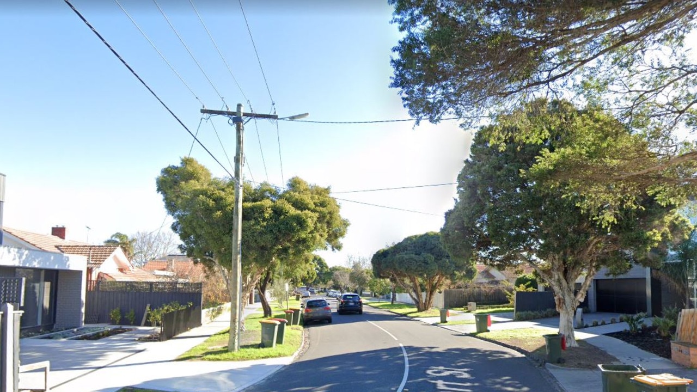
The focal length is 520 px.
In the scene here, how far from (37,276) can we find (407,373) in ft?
51.6

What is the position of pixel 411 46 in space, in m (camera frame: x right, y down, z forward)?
(1.19, -2.84, 9.91)

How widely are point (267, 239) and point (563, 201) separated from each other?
10.2 m

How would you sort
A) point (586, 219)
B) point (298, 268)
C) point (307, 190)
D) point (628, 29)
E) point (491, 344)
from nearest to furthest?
1. point (628, 29)
2. point (586, 219)
3. point (491, 344)
4. point (307, 190)
5. point (298, 268)

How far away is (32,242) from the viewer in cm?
2333

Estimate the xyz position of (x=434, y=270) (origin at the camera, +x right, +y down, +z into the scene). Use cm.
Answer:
(615, 534, 3734)

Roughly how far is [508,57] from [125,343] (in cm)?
1536

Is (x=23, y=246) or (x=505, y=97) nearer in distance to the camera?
(x=505, y=97)

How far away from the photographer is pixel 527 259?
18.0m

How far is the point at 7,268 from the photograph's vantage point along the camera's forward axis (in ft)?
61.4

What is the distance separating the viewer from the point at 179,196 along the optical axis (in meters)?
25.0

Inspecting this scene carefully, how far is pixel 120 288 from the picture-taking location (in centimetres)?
2464

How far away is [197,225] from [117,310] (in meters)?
6.71

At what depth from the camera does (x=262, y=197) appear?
71.2 feet

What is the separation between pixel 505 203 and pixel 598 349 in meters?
5.58

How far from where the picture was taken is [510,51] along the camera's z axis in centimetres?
951

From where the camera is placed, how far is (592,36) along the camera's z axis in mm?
9508

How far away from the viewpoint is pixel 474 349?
17.7m

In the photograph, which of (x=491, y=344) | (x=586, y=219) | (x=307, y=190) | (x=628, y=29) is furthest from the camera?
(x=307, y=190)

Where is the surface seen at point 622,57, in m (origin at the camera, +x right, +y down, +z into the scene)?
(5.58, -2.81, 10.66)

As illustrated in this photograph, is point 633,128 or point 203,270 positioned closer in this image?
point 633,128

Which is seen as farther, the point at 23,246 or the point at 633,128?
the point at 23,246

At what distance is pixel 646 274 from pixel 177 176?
963 inches
